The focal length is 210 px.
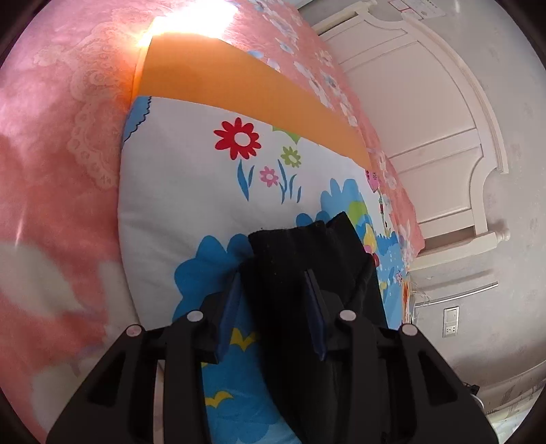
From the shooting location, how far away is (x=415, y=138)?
720mm

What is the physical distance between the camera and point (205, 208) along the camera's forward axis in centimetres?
11.8

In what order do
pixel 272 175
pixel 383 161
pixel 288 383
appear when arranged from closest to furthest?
pixel 288 383 < pixel 272 175 < pixel 383 161

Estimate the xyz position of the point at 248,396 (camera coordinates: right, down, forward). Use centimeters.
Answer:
(-1.5, 11.0, 10.2)

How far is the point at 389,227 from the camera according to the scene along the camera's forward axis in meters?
0.513

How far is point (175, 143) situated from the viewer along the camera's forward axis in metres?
0.110

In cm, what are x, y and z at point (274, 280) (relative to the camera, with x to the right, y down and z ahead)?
(0.2, 3.3, 12.1)

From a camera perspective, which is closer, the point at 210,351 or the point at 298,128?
the point at 210,351

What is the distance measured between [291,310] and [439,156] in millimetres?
960

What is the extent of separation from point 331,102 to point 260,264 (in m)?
0.518

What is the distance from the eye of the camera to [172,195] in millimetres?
104

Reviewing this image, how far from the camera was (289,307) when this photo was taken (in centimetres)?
11.8

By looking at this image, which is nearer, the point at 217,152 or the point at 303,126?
the point at 217,152

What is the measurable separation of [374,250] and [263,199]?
28.6 centimetres

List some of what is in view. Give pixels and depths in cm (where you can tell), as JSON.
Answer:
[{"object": "white headboard", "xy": [444, 154], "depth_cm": 64.4}, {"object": "pink quilt", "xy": [51, 137]}]

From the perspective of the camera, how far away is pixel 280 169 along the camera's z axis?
17.9 cm

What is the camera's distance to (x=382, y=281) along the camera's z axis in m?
0.356

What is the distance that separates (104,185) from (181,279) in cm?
6.5
